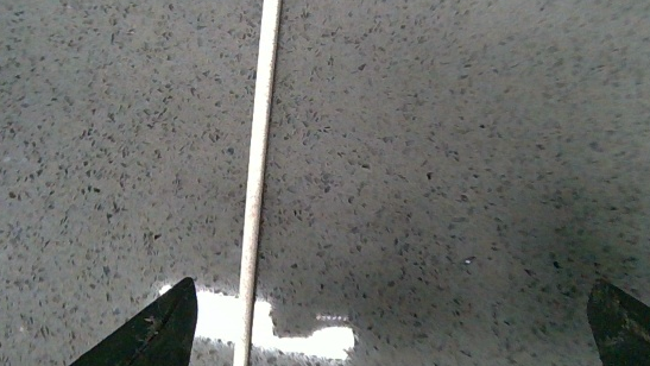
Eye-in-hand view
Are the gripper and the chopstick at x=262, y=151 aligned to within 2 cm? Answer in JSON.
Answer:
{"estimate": false}
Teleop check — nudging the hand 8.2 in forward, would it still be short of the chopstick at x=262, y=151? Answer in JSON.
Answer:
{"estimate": false}
